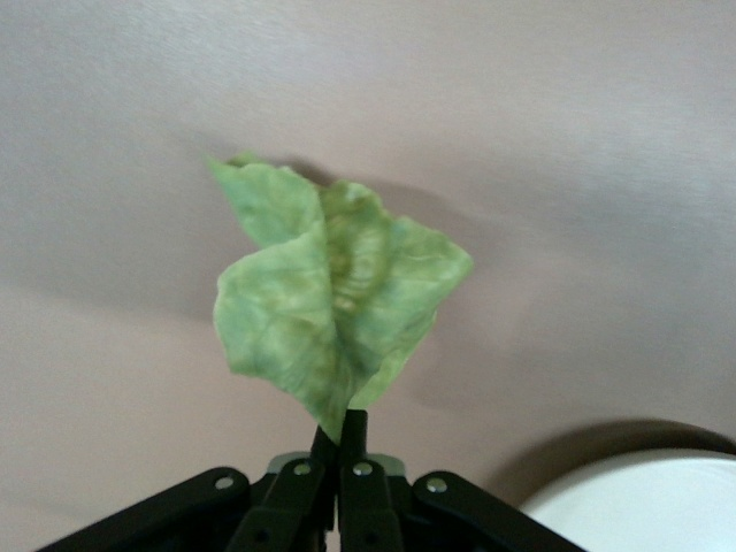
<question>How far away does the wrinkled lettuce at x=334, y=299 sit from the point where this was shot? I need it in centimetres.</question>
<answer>14.3 cm</answer>
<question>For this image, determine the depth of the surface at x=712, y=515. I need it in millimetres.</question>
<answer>254 mm</answer>
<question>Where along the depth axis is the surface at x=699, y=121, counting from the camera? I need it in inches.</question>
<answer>7.4 in</answer>
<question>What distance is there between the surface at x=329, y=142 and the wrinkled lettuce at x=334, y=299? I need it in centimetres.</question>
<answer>8.9 cm</answer>
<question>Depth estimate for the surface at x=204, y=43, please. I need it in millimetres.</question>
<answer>189 mm</answer>
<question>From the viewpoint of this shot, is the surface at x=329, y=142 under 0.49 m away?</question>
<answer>Yes</answer>
